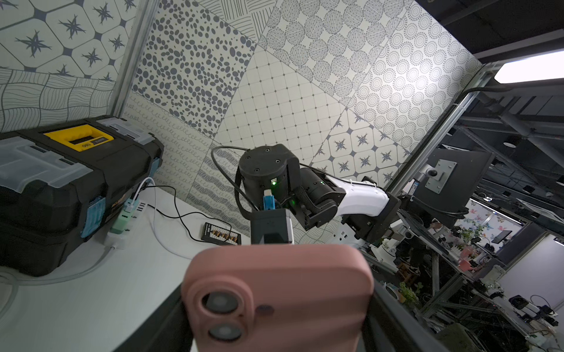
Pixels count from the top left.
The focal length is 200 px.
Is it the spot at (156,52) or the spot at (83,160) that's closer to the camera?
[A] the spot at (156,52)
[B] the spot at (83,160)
B
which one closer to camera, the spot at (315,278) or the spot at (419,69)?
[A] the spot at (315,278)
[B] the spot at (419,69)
A
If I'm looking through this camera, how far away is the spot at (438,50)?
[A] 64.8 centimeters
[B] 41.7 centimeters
A
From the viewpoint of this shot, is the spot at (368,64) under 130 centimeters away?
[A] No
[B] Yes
B
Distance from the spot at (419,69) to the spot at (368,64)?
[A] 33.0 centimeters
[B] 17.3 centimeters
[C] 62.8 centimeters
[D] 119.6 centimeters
B
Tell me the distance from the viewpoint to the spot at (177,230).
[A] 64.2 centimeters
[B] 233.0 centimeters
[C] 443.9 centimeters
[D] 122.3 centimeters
A
